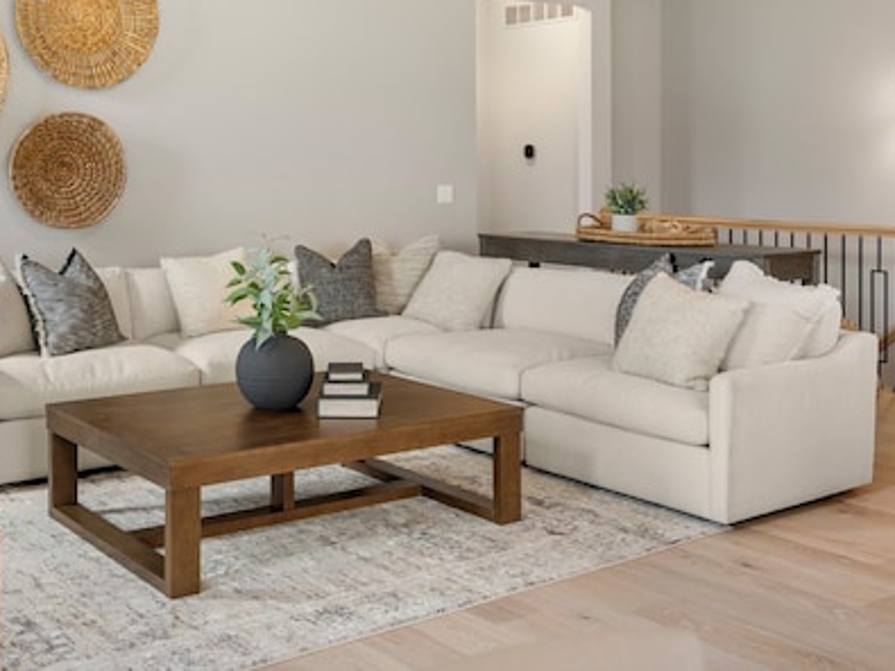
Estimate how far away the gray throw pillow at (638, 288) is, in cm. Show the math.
Edges: (673, 256), (613, 329)
Real size ≈ 38.4 cm
Apparent size = √((673 − 613)² + (329 − 256)²) = 94 px
Focal length ≈ 1220 px
Distance = focal length × real size ÷ apparent size = 1220 × 38.4 ÷ 94 = 498.4 cm
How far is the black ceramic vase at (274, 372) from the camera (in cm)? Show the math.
Edges: (234, 373), (315, 373)
Real size ≈ 27.1 cm
Apparent size = 315 − 234 = 81 px
Distance = focal length × real size ÷ apparent size = 1220 × 27.1 ÷ 81 = 408.2 cm
